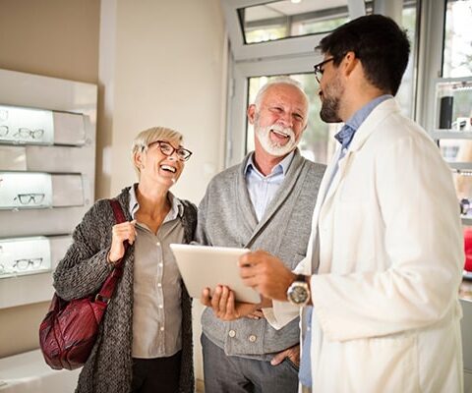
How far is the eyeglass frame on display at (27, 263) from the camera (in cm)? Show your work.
Opposite edges: (12, 265), (42, 263)
Real span ≈ 13.5 cm
Span in pixels = sqrt((42 - 12)^2 + (265 - 263)^2) = 30 px
Focal length ≈ 510 px
Distance = focal length * real span / span in pixels = 510 * 13.5 / 30 = 229.5 cm
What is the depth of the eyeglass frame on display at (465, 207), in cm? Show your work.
Opposite edges: (465, 198), (465, 215)
Real span ≈ 8.2 cm
Span in pixels = 215 - 198 = 17 px
Distance = focal length * real span / span in pixels = 510 * 8.2 / 17 = 246.0 cm
